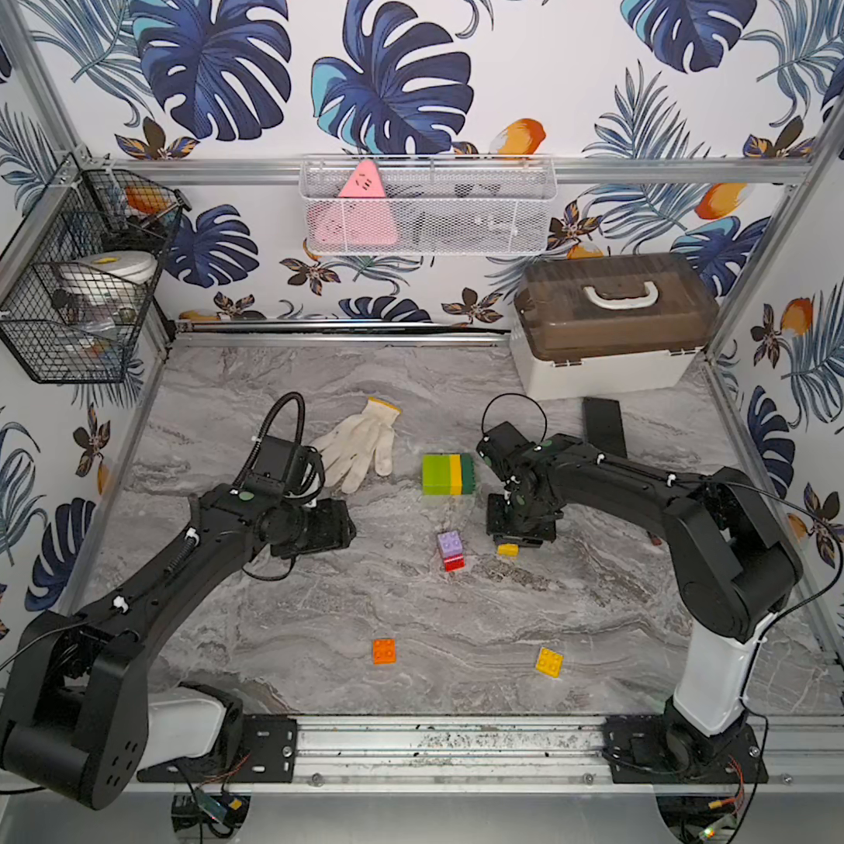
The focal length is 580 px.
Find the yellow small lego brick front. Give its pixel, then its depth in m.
(549, 662), 0.829 m
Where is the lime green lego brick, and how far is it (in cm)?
(435, 468), 99.6 cm
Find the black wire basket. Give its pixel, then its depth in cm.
(73, 291), 82.2 cm
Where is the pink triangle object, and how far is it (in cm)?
(361, 218), 88.5 cm
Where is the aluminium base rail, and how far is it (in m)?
(243, 755), 0.751 m
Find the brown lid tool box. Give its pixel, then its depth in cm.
(613, 322), 99.7 cm
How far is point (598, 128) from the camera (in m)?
0.906
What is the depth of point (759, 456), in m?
1.113
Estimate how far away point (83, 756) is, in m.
0.420
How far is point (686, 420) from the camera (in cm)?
111.6
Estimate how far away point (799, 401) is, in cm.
100.4
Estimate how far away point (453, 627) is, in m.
0.868
